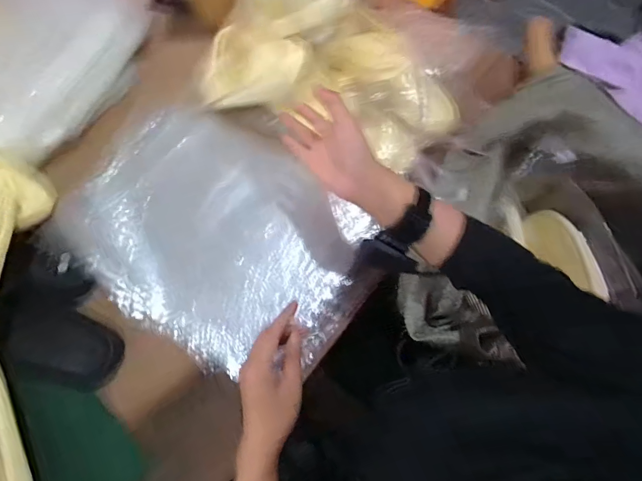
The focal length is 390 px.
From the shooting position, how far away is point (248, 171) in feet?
1.999

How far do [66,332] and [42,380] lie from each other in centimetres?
6.4

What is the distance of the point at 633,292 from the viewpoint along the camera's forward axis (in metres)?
0.514

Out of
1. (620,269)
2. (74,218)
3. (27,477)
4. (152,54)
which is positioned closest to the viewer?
(27,477)

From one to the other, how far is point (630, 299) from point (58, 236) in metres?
0.796

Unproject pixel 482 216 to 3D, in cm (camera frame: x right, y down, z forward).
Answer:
(22.6, -3.4, 54.7)

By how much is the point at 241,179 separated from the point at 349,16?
27.5 centimetres

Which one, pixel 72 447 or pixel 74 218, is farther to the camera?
pixel 74 218

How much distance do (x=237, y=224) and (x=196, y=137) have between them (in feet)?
0.544

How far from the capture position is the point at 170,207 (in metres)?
0.616

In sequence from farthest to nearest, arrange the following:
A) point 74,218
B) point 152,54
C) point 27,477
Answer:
point 152,54 > point 74,218 > point 27,477

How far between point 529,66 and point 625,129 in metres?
0.175

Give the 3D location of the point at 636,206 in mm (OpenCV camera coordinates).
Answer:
(437, -48, 537)

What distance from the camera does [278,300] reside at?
564 millimetres

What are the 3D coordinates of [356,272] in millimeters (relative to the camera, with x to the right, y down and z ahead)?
(50, 46, 559)

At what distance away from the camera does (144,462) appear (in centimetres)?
51.1

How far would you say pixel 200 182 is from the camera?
62.8 cm

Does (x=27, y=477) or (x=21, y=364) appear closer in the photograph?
(x=27, y=477)

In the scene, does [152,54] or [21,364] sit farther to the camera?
[152,54]

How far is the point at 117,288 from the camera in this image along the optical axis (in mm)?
553

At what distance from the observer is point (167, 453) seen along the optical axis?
0.521m

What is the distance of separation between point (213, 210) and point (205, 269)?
9.6 centimetres

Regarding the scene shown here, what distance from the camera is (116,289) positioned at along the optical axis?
553 millimetres
